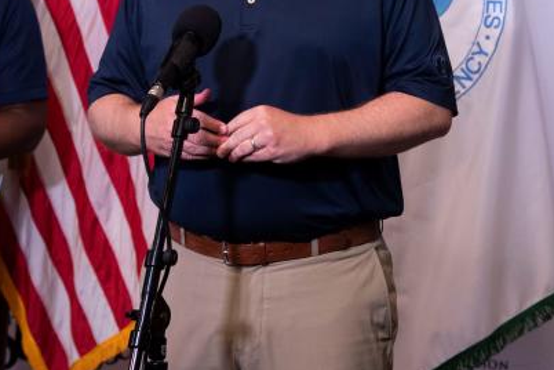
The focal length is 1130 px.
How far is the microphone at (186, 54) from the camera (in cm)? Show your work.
Edge pixels: (193, 6), (145, 116)
Actual size across the view ≈ 17.1 cm
Size in the image = sqrt((193 - 145)^2 + (116 - 6)^2) = 120 px
Distance = focal length * actual size / size in the image = 1130 * 17.1 / 120 = 161.0 cm
